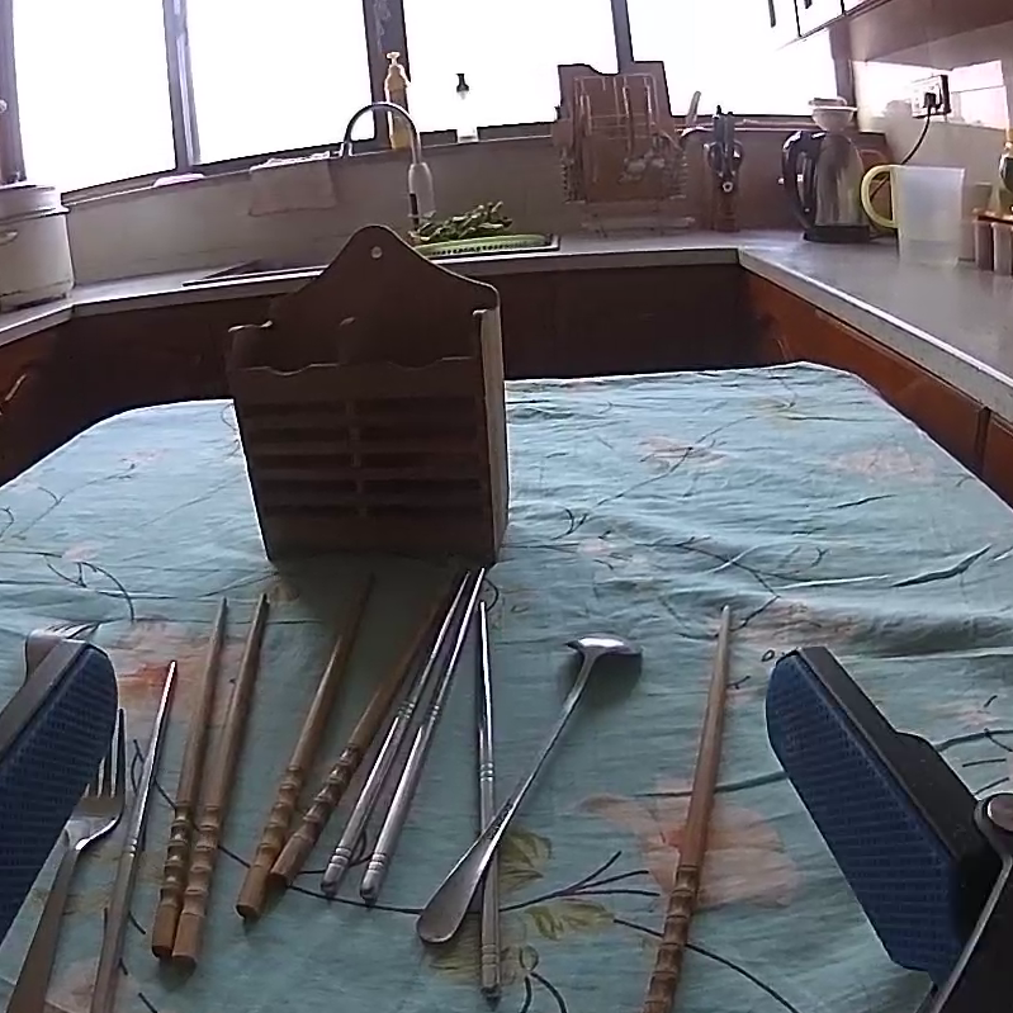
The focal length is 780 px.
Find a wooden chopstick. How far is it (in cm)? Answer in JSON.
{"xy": [255, 886], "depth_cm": 21.9}
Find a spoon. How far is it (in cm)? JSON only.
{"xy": [445, 910], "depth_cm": 21.0}
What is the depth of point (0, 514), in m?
0.57
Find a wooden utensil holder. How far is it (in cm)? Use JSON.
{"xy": [368, 394], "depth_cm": 42.2}
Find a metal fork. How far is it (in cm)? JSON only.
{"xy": [107, 813], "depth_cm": 25.6}
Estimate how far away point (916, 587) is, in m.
0.34
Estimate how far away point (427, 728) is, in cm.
29.9
